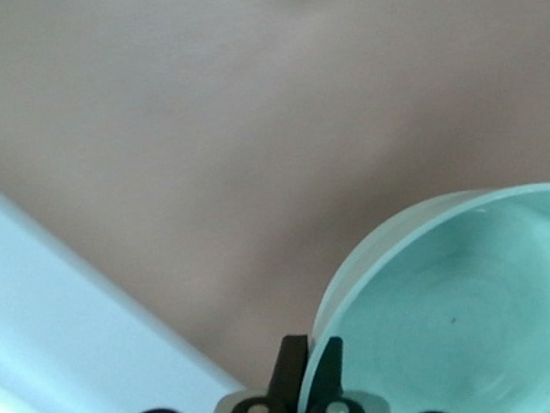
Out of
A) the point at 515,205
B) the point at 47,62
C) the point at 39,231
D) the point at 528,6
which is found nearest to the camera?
the point at 515,205

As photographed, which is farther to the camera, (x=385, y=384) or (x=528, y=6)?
(x=528, y=6)

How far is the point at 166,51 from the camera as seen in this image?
286 millimetres

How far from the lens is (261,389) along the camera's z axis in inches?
5.49

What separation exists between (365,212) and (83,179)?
0.509 ft

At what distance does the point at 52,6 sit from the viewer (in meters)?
0.28

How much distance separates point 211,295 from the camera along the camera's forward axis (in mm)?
325

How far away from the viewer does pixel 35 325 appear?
0.26 meters

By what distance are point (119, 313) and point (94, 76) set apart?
0.13 meters

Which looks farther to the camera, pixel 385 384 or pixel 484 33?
pixel 484 33

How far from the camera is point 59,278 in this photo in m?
0.29

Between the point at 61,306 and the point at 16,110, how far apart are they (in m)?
0.10

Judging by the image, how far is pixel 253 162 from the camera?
302 mm

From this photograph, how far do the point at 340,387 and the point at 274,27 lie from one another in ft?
0.65

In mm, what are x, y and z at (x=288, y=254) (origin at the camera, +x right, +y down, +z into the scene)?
(8, 27, 316)

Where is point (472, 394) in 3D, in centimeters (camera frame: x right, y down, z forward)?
(7.1, 6.8, 19.4)

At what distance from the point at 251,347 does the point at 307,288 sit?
0.163ft

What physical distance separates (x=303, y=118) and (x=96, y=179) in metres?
0.12

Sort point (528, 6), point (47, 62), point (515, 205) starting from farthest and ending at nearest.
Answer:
point (47, 62), point (528, 6), point (515, 205)

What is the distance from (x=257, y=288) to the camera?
32.3 centimetres

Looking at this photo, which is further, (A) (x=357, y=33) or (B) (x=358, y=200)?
(B) (x=358, y=200)

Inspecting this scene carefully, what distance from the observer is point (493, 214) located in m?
0.18

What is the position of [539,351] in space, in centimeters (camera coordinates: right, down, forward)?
(9.4, 5.2, 18.8)
